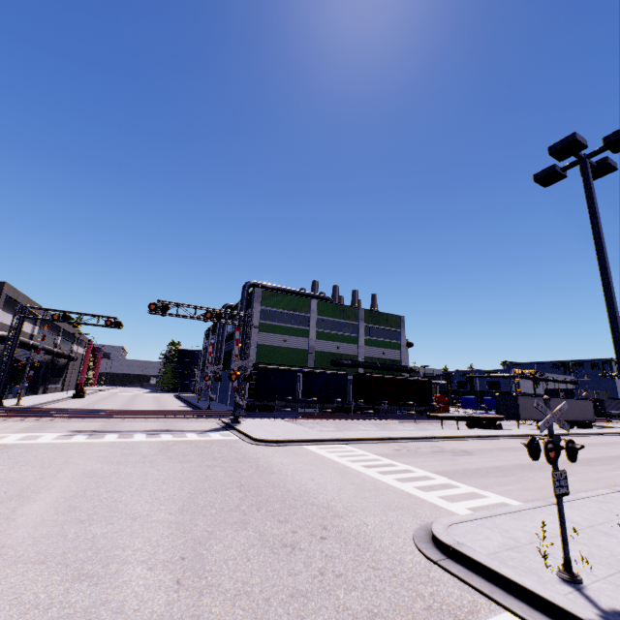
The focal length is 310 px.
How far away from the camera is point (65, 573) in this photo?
16.7 ft

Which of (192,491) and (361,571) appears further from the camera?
(192,491)

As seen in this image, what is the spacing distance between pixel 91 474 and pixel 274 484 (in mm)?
6130

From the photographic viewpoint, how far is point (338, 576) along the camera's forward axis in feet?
17.7

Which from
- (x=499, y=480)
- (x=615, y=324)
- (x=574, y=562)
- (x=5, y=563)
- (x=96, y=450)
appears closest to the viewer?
(x=5, y=563)

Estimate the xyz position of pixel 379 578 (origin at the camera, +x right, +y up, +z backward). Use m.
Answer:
(1.21, -4.70, -5.42)

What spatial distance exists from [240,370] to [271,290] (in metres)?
18.1

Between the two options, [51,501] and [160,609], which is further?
[51,501]

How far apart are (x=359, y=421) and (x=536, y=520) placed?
24.5 m

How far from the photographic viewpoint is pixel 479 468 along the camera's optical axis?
47.1 ft

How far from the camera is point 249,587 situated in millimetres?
4992

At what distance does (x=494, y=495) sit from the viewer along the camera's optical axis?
10445 millimetres

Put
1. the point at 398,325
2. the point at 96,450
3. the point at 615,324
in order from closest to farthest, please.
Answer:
the point at 615,324 < the point at 96,450 < the point at 398,325

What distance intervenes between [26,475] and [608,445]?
37.2 metres

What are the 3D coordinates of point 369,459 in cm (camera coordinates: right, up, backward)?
(287, -720, -1491)

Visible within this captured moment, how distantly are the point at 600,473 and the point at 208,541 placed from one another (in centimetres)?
1817

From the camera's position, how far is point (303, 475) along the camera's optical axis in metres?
11.6

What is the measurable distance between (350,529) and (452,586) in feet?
8.26

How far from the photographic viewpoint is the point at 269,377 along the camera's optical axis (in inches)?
1292

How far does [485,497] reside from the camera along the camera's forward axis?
401 inches

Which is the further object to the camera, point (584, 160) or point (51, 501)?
point (584, 160)

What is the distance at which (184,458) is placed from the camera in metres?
13.1

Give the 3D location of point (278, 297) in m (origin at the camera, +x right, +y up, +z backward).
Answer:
(-4.14, 1.59, -40.72)
